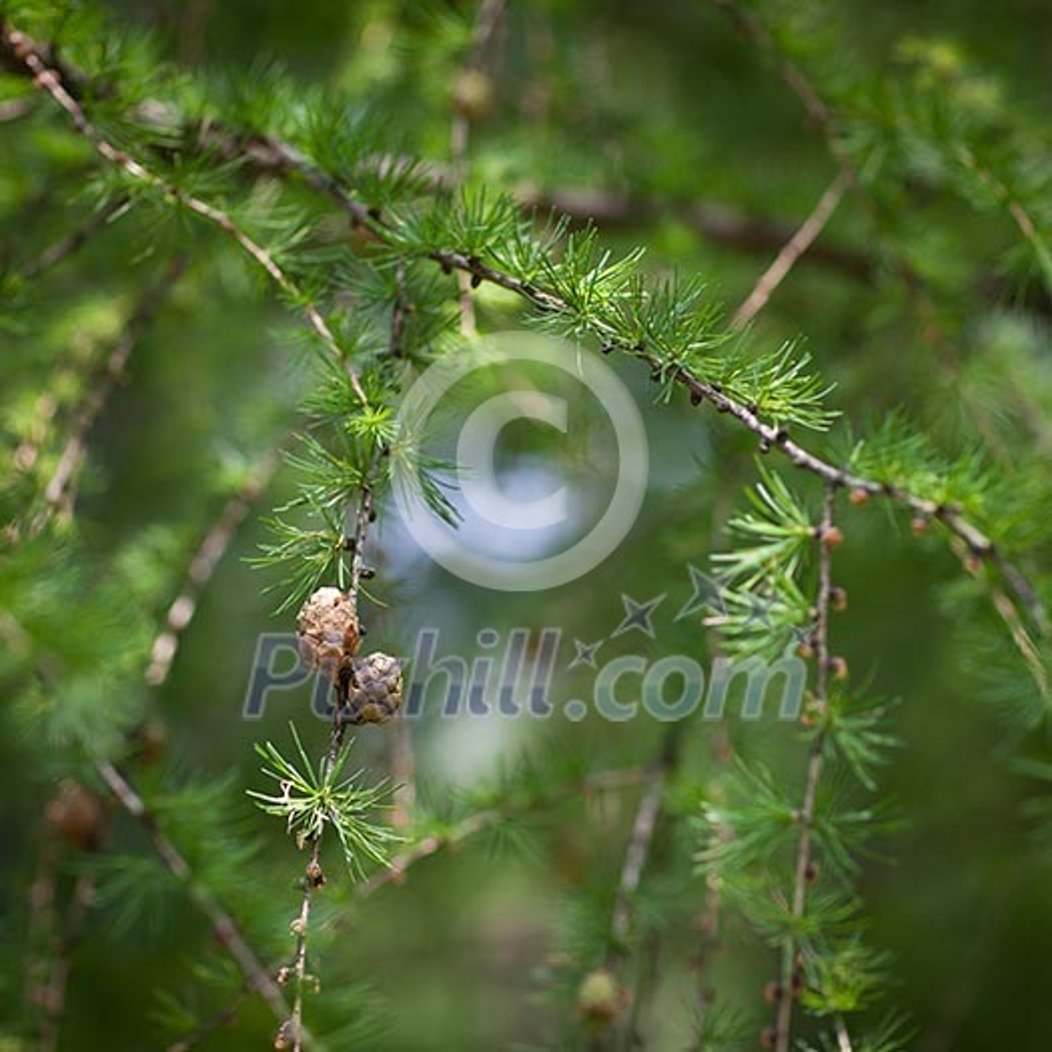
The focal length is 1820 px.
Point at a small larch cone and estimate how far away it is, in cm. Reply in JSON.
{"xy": [327, 632], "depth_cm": 51.5}
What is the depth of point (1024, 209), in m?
0.694
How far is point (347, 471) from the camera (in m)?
0.530
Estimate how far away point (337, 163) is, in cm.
60.5
